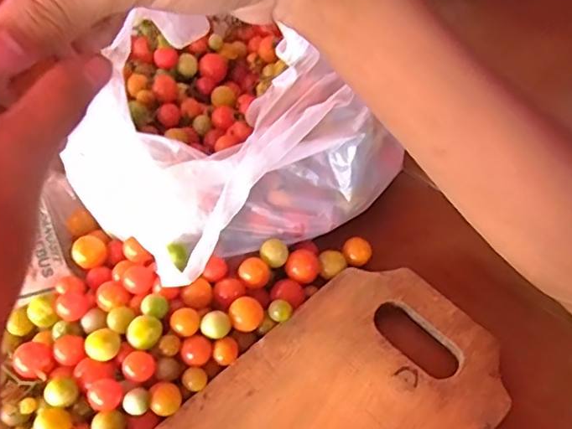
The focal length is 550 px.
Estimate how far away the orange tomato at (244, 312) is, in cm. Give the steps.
Opposite edges: (246, 296), (246, 333)
Actual size: about 2.3 cm
Size in pixels = 333 - 296 = 37 px
Distance from the camera = focal length * actual size / size in pixels = 550 * 2.3 / 37 = 34.2 cm
